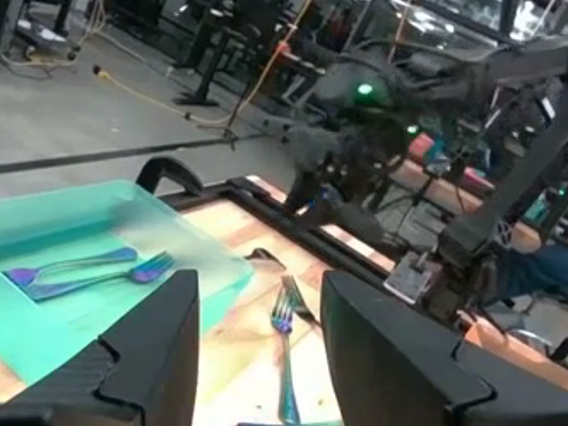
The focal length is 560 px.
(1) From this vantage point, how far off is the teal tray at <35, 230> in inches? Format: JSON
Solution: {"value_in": 20.4}
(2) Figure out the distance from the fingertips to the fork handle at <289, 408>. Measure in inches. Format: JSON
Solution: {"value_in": 16.3}
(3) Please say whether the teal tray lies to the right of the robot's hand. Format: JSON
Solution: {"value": false}
